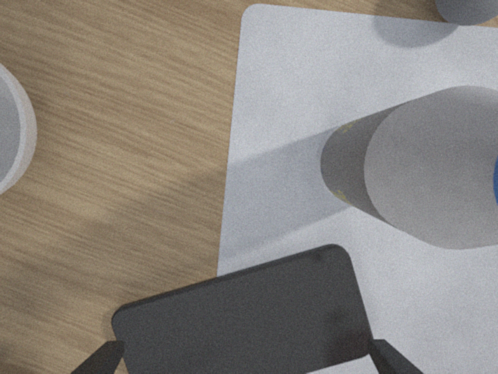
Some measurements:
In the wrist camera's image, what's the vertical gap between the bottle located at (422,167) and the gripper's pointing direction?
up 8.0 cm
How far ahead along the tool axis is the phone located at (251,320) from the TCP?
approximately 6.3 cm
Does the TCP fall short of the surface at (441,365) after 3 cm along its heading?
yes
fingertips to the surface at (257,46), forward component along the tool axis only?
approximately 7.7 cm
